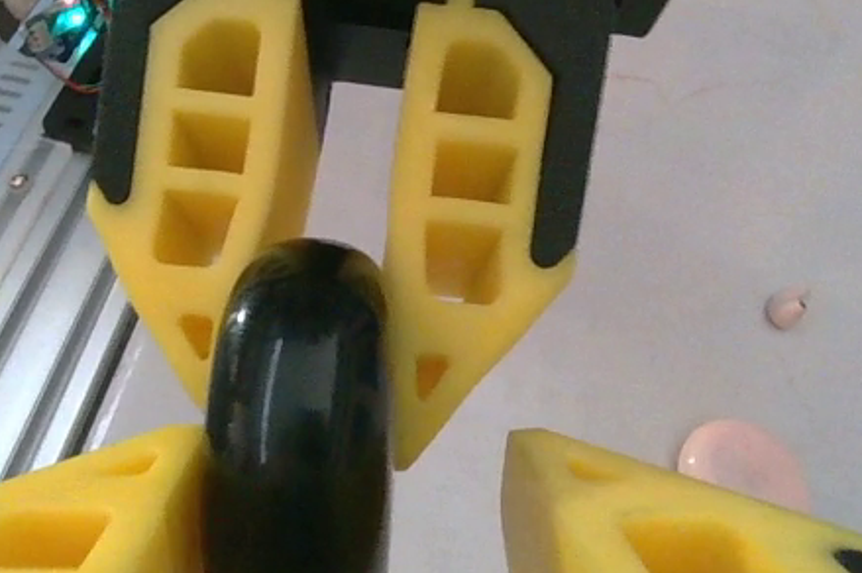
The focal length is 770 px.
Question: Distance the end effector must still advance to draw level with the round pink disc?
Answer: Looks like 6.3 inches.

Question: How far is the pale earbud from the end effector fingertips?
Answer: It's 13.6 inches.

Question: side-to-side offset of the round pink disc from fingertips
Answer: I'd say 6.1 inches to the right.

